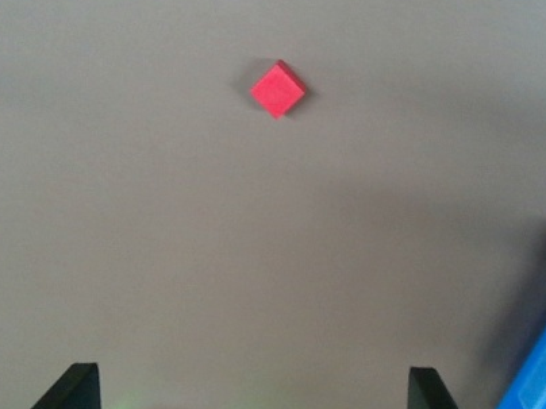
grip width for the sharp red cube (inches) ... 1.5
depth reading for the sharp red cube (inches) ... 17.7
